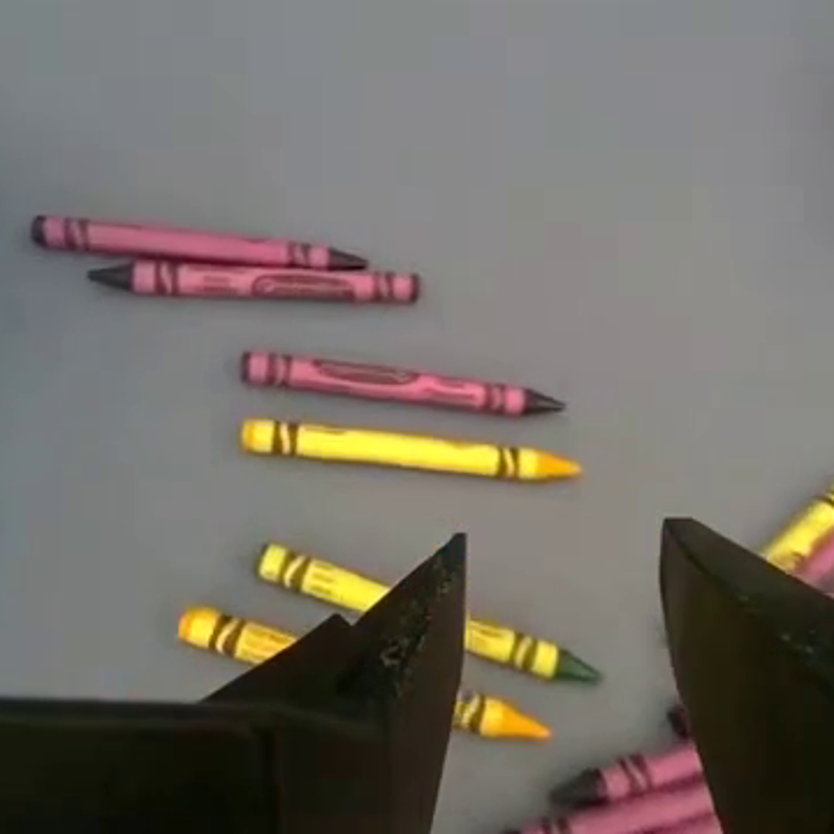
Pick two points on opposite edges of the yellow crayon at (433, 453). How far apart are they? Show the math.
True size ≈ 9.3 cm
Opposite edges: (241, 434), (580, 468)
Size in pixels = √((580 - 241)² + (468 - 434)²) = 341 px
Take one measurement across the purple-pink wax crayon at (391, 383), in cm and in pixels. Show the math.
True size ≈ 9.1 cm
Opposite edges: (241, 365), (560, 404)
Size in pixels = √((560 - 241)² + (404 - 365)²) = 321 px
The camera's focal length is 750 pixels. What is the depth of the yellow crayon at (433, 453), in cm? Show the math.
Depth = focal length · true size / size in pixels = 750 · 9.3 / 341 = 20.5 cm
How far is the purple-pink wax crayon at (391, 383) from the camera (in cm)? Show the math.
Depth = focal length · true size / size in pixels = 750 · 9.1 / 321 = 21.3 cm
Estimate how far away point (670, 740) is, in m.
0.194
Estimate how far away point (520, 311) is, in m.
0.236
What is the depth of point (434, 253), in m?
0.238
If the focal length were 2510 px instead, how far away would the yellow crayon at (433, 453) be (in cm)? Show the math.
Depth = focal length · true size / size in pixels = 2510 · 9.3 / 341 = 68.5 cm
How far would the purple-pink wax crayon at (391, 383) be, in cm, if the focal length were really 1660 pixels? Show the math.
Depth = focal length · true size / size in pixels = 1660 · 9.1 / 321 = 47.1 cm
